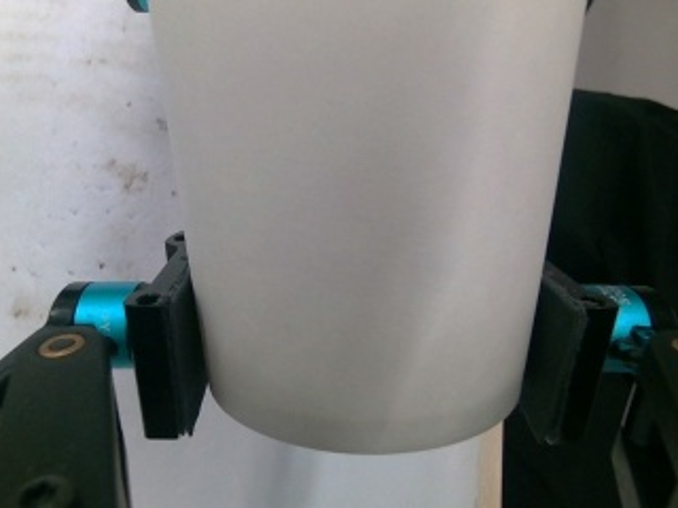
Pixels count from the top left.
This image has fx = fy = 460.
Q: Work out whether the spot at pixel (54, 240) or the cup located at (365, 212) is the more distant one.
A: The spot at pixel (54, 240)
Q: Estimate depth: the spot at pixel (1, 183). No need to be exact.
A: 20 cm
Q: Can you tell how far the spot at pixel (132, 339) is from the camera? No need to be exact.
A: 7 cm
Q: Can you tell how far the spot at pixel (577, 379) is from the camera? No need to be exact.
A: 8 cm
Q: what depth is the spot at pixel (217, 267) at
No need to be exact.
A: 7 cm
